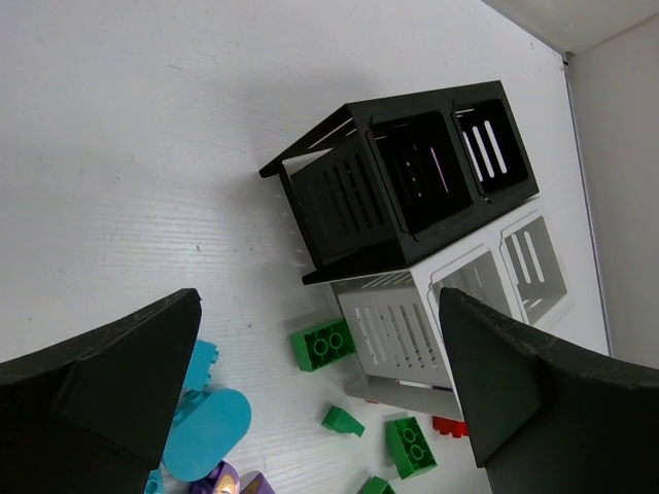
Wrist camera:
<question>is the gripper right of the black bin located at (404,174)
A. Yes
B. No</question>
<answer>B</answer>
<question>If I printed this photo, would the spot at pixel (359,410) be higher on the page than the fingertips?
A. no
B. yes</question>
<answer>A</answer>
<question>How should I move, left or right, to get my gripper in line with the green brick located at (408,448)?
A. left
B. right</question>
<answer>B</answer>
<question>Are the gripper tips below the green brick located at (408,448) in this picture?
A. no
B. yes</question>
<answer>A</answer>
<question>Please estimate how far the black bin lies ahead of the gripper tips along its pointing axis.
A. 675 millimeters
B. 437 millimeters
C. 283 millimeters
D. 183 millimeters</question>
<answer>D</answer>
